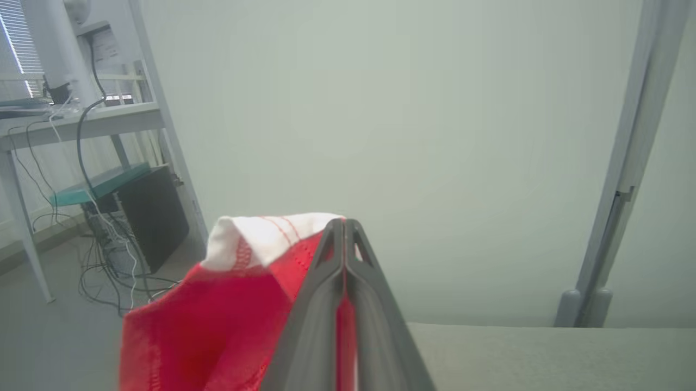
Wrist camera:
Distance from camera to pixel (558,117): does it exceed 100 cm? Return JSON. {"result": false}
Depth estimate for pixel (368,147), please. Report lengths in centimetres. Return JSON. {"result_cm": 58.0}
What is the depth value of pixel (101,94) (centimetres)? Return JSON. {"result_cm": 73.8}
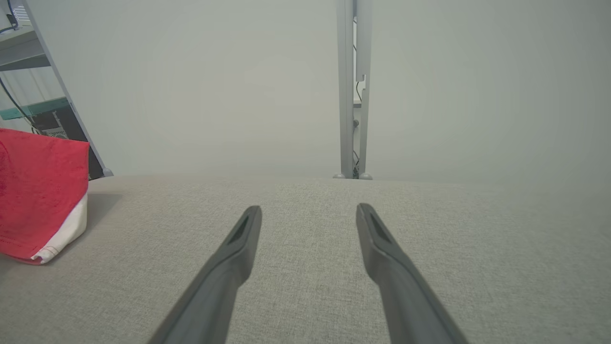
Distance from camera to pixel (344,39): does it exceed 40 cm? Return JSON. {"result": true}
Depth estimate for pixel (117,34), please. Report lengths in centimetres. Return JSON. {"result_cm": 65.3}
What is the depth value of pixel (538,288) (centimetres)? Return JSON. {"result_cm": 18.0}
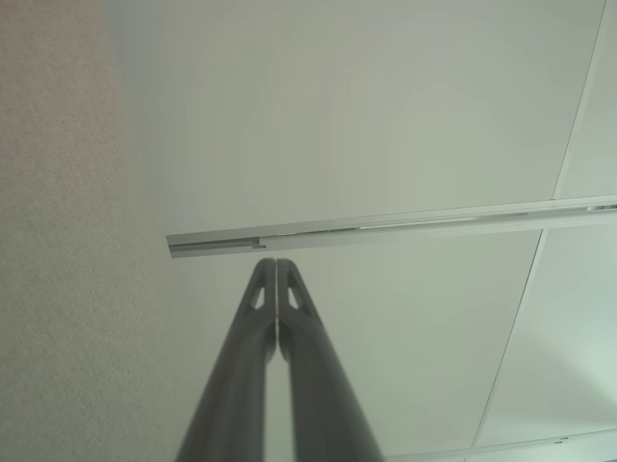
Distance from camera to pixel (486,207): does it exceed 100 cm? Return JSON. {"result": false}
Depth estimate for pixel (219,61), please. Report lengths in centimetres. Return JSON. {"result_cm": 62.2}
What is the depth value of pixel (450,116) (centimetres)? Return JSON. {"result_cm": 73.1}
